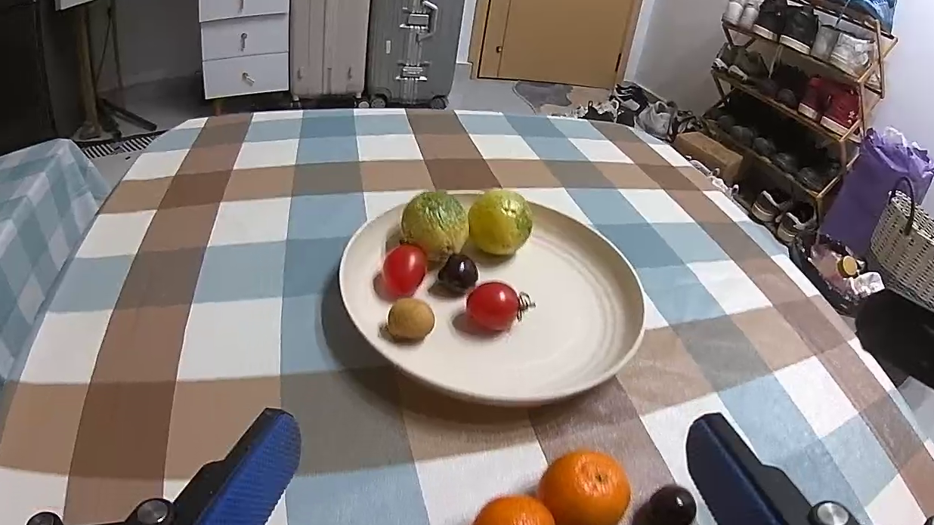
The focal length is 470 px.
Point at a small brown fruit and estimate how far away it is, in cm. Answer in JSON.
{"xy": [411, 319], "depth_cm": 29.0}
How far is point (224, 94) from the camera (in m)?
1.61
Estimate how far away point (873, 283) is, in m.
0.81
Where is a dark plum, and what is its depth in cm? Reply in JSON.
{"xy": [458, 272], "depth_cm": 33.2}
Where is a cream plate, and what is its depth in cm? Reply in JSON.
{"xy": [581, 350], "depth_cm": 31.8}
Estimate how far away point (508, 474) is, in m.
0.24
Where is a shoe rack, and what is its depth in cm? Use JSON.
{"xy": [800, 55], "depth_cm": 133.7}
